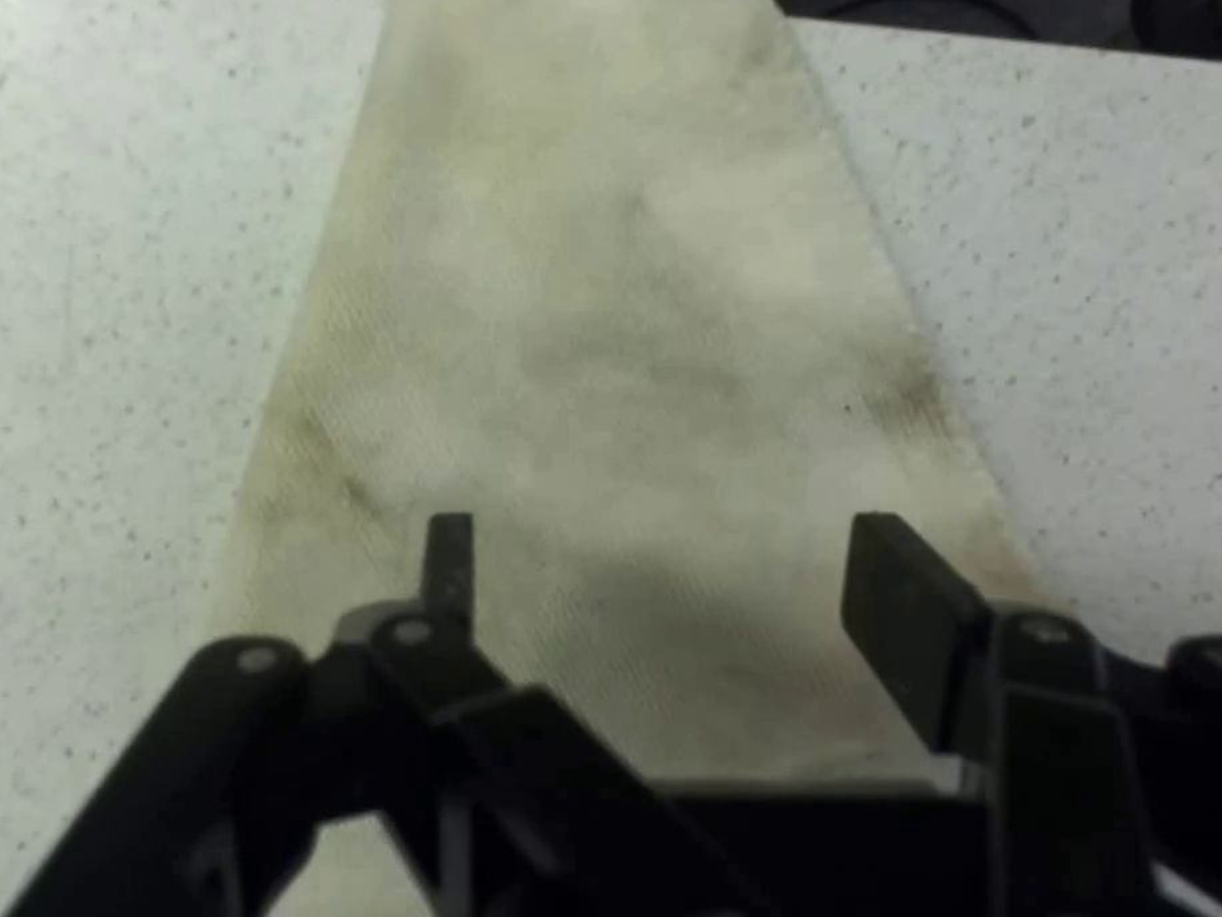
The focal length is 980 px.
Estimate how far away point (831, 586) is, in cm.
24.2
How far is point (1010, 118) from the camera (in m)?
0.230
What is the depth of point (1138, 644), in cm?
25.2
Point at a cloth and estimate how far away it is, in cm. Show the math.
Position in the image: (606, 275)
Endpoints: (317, 256), (983, 461)
Size in the image = √((983 - 317)² + (461 - 256)²) = 697 px
True size ≈ 17.0 cm
Distance = focal length · true size / size in the image = 980 · 17.0 / 697 = 23.9 cm
